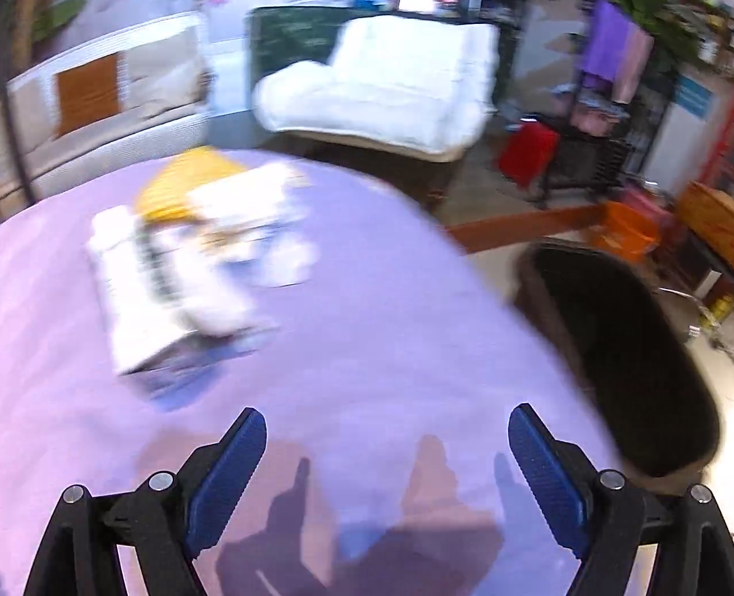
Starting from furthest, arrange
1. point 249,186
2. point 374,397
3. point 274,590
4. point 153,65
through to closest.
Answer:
point 153,65 > point 249,186 > point 374,397 > point 274,590

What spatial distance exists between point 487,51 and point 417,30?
1.164ft

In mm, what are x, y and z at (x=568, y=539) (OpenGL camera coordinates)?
(46, -55, -56)

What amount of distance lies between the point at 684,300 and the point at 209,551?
6.644 feet

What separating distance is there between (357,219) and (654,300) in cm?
35.8

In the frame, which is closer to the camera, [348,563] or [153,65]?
[348,563]

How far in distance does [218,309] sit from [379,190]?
8.22 inches

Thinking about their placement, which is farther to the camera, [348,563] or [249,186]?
[249,186]

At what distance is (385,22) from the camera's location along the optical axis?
1.36 meters

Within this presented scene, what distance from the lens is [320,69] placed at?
1.15 meters

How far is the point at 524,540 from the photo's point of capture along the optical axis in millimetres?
120

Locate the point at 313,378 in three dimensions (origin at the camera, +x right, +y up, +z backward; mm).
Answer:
(-30, -44, -188)

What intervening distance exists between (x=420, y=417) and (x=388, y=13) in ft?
8.33

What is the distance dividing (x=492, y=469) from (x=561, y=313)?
1.102 ft

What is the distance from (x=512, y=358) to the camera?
198mm

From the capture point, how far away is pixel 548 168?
122.7cm

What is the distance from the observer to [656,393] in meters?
0.29

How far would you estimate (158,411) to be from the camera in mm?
168

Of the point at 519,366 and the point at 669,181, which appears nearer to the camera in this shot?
the point at 519,366

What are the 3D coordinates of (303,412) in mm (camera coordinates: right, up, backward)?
(-34, -59, -174)

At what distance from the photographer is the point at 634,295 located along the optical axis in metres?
0.34

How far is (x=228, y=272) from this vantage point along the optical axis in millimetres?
235

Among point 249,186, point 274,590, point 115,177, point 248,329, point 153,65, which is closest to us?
point 274,590
